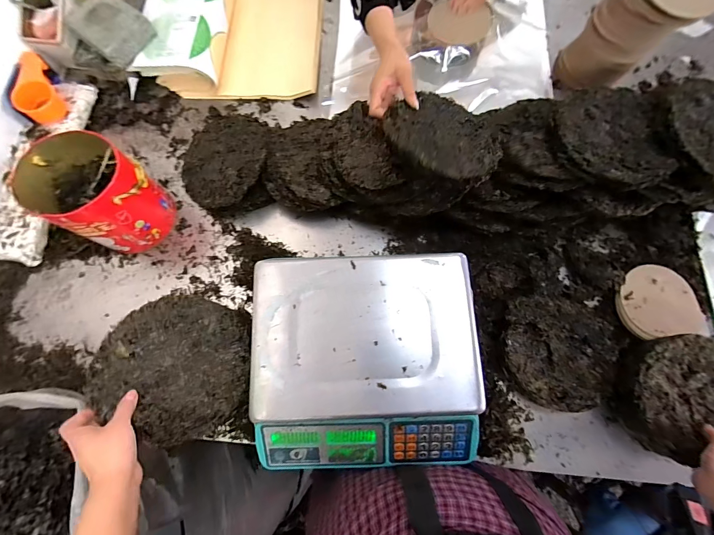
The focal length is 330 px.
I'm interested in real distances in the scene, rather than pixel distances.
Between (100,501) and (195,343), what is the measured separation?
0.662 ft

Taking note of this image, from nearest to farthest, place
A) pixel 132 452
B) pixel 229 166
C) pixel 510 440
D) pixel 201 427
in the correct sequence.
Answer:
pixel 132 452, pixel 201 427, pixel 510 440, pixel 229 166

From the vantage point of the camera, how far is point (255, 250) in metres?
0.681

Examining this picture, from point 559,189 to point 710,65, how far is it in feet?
2.245

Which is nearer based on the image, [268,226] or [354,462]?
[354,462]

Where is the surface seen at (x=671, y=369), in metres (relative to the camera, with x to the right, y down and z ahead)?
(0.523, 0.170, 0.541)

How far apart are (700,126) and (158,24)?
1.081 meters

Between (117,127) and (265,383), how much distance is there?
0.730 m

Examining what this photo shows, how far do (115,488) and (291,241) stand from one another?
1.553 feet

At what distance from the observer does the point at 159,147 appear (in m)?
0.759

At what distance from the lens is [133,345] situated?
0.464m

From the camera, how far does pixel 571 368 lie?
0.589m

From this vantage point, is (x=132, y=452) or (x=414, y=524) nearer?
(x=414, y=524)

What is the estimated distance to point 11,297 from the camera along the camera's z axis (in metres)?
0.659

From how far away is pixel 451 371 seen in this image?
46.9cm

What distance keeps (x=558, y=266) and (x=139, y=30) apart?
100.4cm

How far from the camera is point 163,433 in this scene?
436mm

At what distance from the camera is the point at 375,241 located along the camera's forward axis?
2.277 ft

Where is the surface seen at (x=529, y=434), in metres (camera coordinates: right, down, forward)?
(0.316, 0.306, 0.596)

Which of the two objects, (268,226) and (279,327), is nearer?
(279,327)

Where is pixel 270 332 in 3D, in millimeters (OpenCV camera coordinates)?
(-127, 95, 477)

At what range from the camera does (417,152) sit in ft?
1.576

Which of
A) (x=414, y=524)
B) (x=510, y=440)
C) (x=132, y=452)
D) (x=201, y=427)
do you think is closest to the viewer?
(x=414, y=524)
